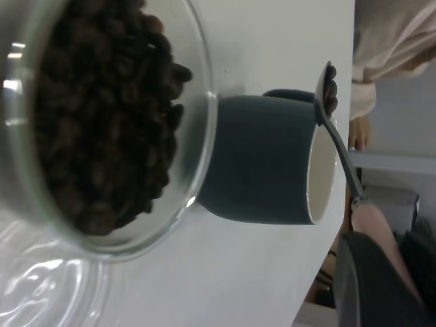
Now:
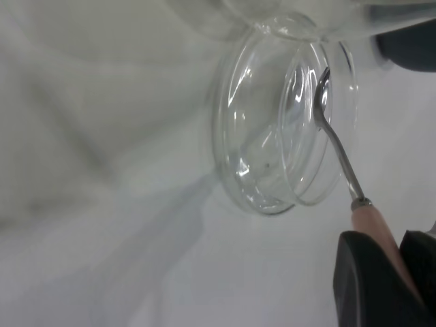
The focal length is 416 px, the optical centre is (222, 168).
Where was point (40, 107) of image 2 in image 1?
out of view
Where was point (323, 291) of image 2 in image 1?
out of view
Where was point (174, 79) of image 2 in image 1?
out of view
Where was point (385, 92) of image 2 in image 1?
[205, 231]
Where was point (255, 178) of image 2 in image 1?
out of view
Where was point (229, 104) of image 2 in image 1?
out of view
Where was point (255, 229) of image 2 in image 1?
out of view
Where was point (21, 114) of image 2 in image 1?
out of view
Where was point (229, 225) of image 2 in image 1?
out of view
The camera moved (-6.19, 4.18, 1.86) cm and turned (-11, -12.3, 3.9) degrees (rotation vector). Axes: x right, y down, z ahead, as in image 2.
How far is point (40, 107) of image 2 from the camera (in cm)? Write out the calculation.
Match in image 1: out of view, so can't triangulate
Estimated depth ≈ 11.1 cm
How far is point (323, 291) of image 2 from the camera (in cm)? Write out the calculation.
Match in image 1: out of view, so can't triangulate
Estimated depth ≈ 28.3 cm
